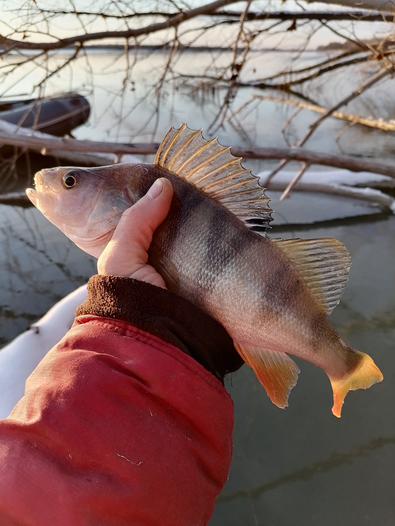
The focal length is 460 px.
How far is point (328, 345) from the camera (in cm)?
32.3
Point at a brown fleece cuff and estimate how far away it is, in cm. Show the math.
Pixel: (164, 320)
Edges: (88, 282), (243, 361)
Size in pixels = √((243 - 88)² + (361 - 282)²) = 174 px
True size ≈ 11.5 cm
Distance from the camera = focal length · true size / size in pixels = 460 · 11.5 / 174 = 30.4 cm
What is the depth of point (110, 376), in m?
0.260
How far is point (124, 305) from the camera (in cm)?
29.4
